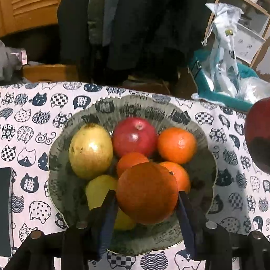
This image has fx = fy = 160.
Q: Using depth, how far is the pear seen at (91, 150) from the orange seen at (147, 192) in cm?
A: 12.9
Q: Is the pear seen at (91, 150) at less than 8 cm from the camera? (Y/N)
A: N
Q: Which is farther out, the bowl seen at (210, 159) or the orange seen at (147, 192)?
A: bowl
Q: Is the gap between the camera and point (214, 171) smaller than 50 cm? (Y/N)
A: Y
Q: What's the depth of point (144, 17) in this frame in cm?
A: 35.1
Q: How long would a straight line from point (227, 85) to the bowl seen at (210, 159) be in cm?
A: 38.1
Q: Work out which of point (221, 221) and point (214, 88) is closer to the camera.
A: point (221, 221)
